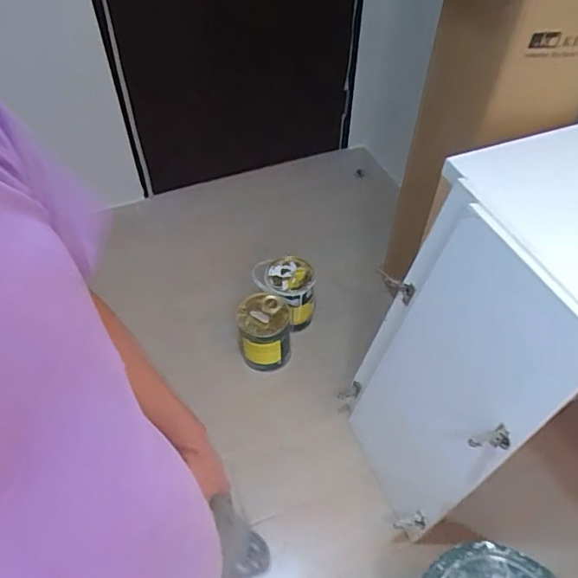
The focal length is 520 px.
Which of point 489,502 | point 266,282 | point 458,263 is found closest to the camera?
point 458,263

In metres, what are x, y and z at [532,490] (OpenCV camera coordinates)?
(0.622, 0.513, 1.322)

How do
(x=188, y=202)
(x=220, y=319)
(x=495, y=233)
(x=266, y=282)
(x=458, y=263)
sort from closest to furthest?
(x=495, y=233) < (x=458, y=263) < (x=266, y=282) < (x=220, y=319) < (x=188, y=202)

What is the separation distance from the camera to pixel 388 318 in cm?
129.7

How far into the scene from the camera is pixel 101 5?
1.466 m

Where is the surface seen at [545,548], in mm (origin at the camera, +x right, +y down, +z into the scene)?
(617, 623, 1246)

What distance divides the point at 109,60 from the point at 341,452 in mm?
1354

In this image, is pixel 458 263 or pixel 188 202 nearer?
pixel 458 263

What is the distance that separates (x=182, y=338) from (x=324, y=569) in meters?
0.795

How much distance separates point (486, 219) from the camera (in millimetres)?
950

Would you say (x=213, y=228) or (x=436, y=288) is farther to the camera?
(x=213, y=228)

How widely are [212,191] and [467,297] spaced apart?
121.6 cm

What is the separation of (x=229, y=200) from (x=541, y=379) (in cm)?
138.6

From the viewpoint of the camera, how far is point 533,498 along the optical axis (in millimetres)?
1309

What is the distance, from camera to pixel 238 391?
1.584 metres

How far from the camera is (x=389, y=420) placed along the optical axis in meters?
1.332

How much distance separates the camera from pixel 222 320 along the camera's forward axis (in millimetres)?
1740

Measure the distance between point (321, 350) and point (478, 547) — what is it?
28.15 inches

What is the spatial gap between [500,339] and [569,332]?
17.3 cm

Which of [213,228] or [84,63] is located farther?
[213,228]

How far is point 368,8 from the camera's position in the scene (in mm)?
1640

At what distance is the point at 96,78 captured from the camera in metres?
1.607

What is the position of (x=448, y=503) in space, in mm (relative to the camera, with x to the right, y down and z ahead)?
(360, 484, 1170)
